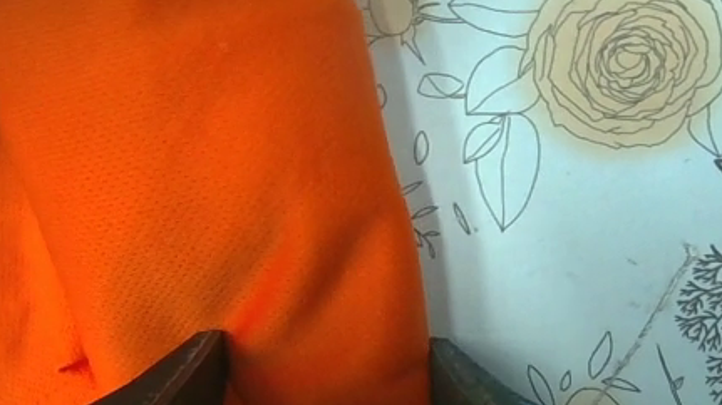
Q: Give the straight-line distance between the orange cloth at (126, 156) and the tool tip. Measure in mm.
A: 60mm
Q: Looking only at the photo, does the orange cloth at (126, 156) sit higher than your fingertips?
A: yes
